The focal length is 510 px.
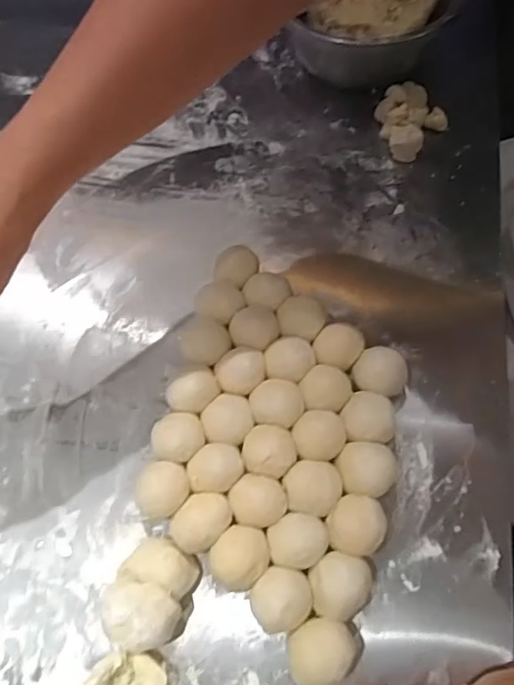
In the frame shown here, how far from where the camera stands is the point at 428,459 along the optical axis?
0.418m

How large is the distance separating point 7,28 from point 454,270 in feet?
2.147

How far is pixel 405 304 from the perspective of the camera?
1.560 ft

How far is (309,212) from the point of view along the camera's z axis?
0.527 meters

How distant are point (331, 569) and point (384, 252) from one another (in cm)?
29.4

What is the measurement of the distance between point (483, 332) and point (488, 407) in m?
0.069

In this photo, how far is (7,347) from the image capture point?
483 mm

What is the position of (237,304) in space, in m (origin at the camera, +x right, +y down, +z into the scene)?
(-0.017, -0.033, 0.445)

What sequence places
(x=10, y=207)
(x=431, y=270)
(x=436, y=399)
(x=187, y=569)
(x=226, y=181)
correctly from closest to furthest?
1. (x=10, y=207)
2. (x=187, y=569)
3. (x=436, y=399)
4. (x=431, y=270)
5. (x=226, y=181)

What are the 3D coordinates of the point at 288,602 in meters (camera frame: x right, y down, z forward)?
(0.021, 0.174, 0.343)

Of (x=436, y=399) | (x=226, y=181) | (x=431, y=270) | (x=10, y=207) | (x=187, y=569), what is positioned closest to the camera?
(x=10, y=207)

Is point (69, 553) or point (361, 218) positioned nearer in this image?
point (69, 553)

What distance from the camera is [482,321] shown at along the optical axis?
46.0 centimetres

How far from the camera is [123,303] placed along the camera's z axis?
0.489 metres

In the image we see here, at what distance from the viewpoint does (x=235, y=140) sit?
0.573 meters

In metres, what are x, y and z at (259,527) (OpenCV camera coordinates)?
(0.002, 0.136, 0.378)

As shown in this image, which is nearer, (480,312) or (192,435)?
(192,435)

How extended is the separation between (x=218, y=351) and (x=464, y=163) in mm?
334

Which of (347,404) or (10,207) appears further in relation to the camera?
(347,404)

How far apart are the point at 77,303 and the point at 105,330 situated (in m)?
0.042

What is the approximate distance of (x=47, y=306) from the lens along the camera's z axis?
497 mm

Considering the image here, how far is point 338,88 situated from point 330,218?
18.6 cm

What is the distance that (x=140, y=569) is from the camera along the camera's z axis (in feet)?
1.209
